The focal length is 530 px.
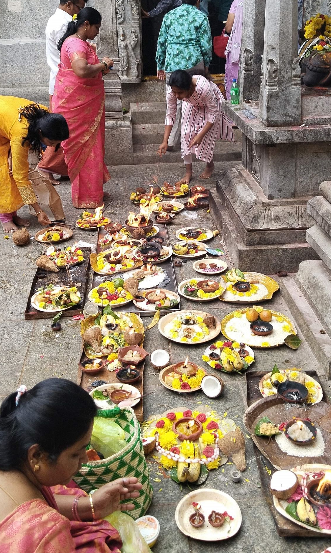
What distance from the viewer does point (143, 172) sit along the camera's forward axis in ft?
26.5

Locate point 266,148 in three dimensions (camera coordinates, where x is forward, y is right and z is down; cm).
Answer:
(497, 96, -121)

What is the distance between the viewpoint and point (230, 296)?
460 cm

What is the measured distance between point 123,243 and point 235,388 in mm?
2529

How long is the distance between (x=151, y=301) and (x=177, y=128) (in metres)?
4.65

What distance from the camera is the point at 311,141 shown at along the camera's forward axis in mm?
4694

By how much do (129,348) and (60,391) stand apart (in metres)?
2.06

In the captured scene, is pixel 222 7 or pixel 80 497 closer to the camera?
pixel 80 497

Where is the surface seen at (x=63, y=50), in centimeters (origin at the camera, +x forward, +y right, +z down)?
(618, -120, -266)

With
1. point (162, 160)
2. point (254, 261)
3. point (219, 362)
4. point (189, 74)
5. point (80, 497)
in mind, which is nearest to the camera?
point (80, 497)

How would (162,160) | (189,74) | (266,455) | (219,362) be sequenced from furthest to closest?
(162,160) > (189,74) > (219,362) > (266,455)

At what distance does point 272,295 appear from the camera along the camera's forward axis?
4.59 metres

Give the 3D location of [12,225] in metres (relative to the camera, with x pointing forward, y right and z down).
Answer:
(6.24, -1.82, -0.61)

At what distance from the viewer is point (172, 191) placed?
6915 mm

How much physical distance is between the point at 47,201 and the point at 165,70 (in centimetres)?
305

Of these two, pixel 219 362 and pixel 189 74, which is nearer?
pixel 219 362

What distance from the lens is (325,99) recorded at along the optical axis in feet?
15.8

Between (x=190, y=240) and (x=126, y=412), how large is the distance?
3.17m

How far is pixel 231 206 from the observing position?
552cm

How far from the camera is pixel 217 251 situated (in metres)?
5.38

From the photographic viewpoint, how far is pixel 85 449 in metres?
2.07

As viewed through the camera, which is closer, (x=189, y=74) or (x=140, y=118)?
(x=189, y=74)

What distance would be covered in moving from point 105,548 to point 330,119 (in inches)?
161
